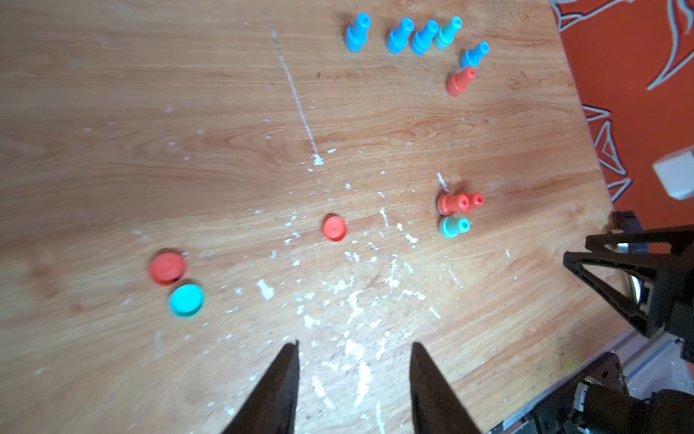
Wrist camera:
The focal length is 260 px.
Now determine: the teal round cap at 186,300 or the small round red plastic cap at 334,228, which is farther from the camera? The small round red plastic cap
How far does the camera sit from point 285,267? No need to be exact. 272 millimeters
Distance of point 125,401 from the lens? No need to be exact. 218 millimeters
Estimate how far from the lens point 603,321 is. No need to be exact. 431 millimeters
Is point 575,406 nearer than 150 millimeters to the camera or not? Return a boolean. False
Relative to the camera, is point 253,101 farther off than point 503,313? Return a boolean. False
